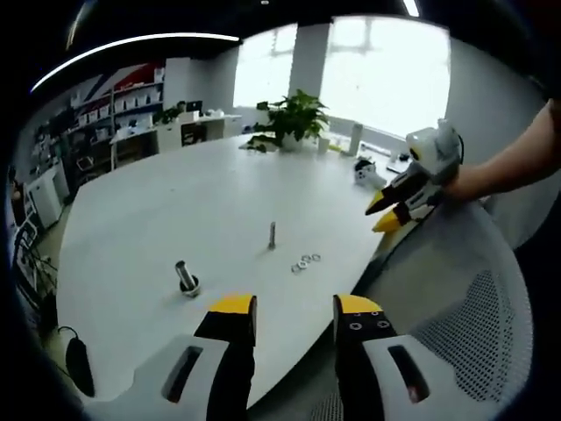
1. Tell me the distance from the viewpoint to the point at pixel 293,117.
85.2cm
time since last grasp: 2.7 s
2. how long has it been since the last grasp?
2.7 seconds
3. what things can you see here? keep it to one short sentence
a white table with metal posts, small rings and a leafy green plant, plus yellow-tipped grippers, an arm, shelves and bright windows.
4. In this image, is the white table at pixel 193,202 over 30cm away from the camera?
yes
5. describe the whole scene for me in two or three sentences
a big white table fills most of the view, with a couple of upright metal pieces and a few small rings on it. a gripper with yellow tips reaches in from the bottom, and someone's arm with another yellow-tipped gripper comes in from the right. behind the table there's a green plant, bright windows and shelves full of stuff.
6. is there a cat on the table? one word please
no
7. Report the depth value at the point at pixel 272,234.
35.6cm
